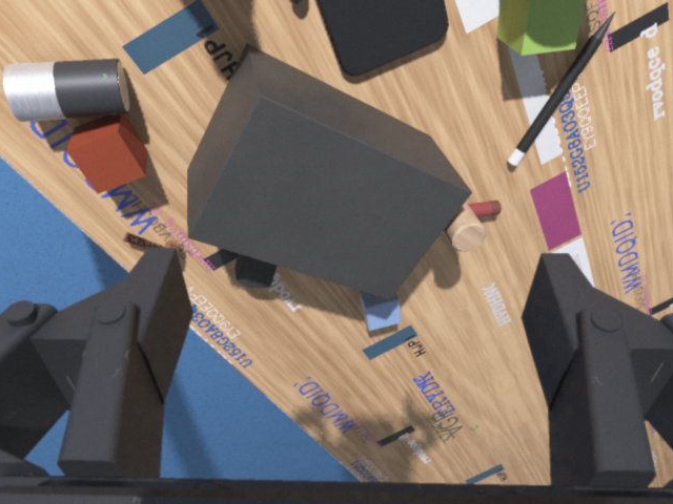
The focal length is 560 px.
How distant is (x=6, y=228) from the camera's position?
4.036ft

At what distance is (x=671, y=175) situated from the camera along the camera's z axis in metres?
0.510

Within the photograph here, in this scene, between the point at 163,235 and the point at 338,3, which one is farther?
the point at 163,235

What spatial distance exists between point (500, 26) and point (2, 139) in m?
0.339

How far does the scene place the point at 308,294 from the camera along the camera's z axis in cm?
50.6

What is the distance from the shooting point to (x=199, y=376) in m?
1.647

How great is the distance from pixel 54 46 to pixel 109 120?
0.051 m

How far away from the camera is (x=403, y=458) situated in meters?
0.718

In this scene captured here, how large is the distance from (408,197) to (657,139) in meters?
0.272

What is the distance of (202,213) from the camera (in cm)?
33.2

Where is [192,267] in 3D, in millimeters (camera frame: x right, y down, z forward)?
(-118, 13, 460)

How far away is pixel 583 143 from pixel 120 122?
0.361m

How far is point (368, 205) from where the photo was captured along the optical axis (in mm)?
353

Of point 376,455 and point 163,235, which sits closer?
point 163,235

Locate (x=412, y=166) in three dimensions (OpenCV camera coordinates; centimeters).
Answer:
(4.7, -5.3, 34.2)

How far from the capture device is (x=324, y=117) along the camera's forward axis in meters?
0.323

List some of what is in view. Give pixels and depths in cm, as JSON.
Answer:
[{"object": "block", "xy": [380, 310], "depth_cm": 49.4}, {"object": "battery", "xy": [66, 89], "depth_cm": 32.4}, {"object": "pen", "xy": [559, 92], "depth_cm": 42.1}, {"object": "bolt", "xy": [147, 243], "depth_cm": 42.4}, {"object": "box", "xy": [318, 180], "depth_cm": 33.4}, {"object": "cube", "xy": [108, 152], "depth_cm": 35.1}]
